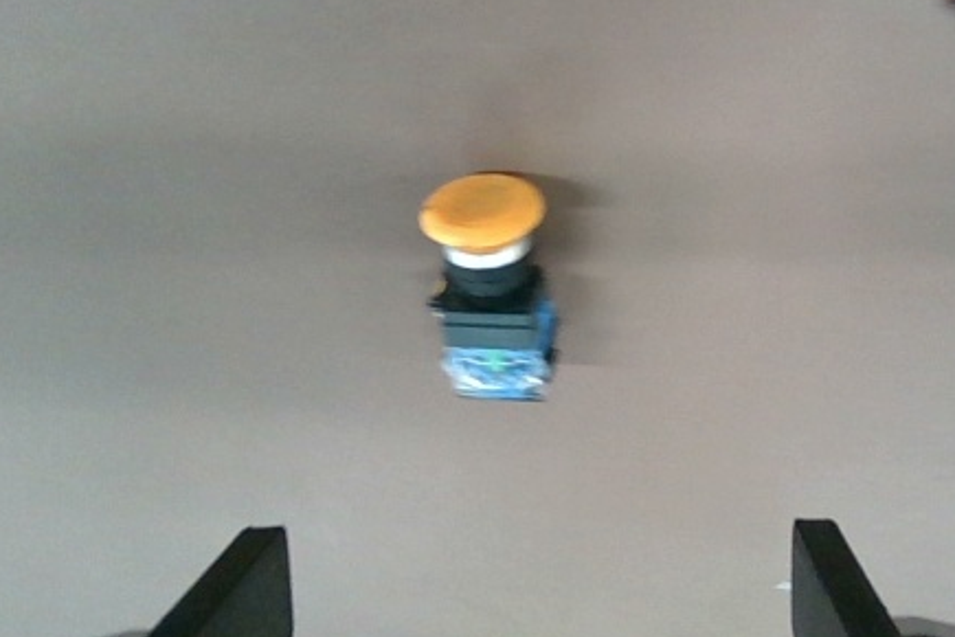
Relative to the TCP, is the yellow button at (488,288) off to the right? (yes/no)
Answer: No.
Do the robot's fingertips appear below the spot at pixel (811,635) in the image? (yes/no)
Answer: No.
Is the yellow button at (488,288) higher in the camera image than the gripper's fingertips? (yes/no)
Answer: Yes.
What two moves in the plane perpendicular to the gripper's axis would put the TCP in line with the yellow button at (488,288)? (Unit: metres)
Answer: Move 0.026 metres to the left and 0.029 metres up.
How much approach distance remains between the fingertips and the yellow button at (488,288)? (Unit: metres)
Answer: Still 0.119 metres.
